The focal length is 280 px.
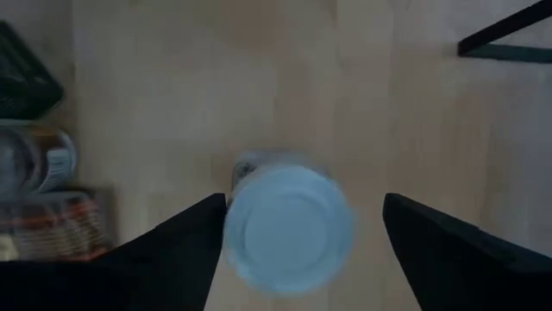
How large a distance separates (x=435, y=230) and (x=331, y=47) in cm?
15.6

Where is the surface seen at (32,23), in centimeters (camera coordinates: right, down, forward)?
(-15.3, -8.3, 17.3)

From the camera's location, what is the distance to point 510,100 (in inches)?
8.59

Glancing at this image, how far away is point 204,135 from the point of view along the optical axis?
0.192 meters

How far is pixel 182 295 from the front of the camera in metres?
0.070

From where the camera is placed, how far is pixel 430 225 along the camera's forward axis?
78 mm

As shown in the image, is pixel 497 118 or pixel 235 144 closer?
pixel 235 144

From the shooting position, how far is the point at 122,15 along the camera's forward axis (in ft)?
0.588

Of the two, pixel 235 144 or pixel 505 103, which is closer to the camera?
pixel 235 144

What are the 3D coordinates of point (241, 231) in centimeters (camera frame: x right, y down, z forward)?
(-1.2, 2.5, 9.3)

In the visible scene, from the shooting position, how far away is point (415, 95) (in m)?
0.208

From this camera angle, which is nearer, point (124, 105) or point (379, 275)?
point (124, 105)

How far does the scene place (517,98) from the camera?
21.9 centimetres

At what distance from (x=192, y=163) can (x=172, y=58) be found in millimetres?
71

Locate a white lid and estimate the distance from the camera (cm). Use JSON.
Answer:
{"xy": [289, 226], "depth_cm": 9.4}

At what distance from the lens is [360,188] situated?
0.209m

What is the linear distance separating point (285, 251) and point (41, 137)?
156 mm

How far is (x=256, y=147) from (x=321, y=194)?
10.9cm
